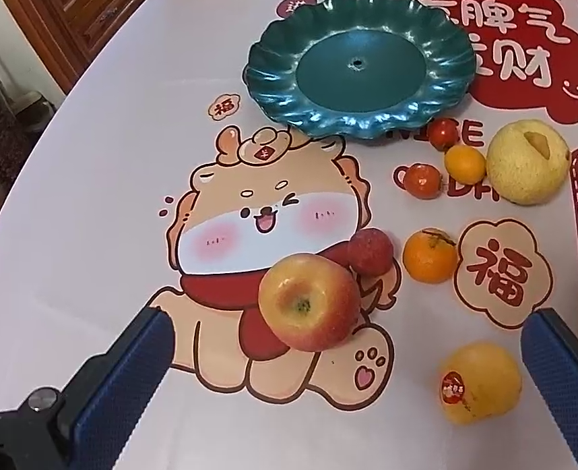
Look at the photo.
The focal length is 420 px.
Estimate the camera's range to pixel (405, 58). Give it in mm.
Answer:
399mm
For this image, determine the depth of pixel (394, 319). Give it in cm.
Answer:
29.1cm
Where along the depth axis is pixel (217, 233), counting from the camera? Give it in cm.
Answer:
35.7cm
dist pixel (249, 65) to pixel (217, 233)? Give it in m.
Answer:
0.189m
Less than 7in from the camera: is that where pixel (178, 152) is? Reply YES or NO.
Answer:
NO
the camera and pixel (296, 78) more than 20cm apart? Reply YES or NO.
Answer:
YES
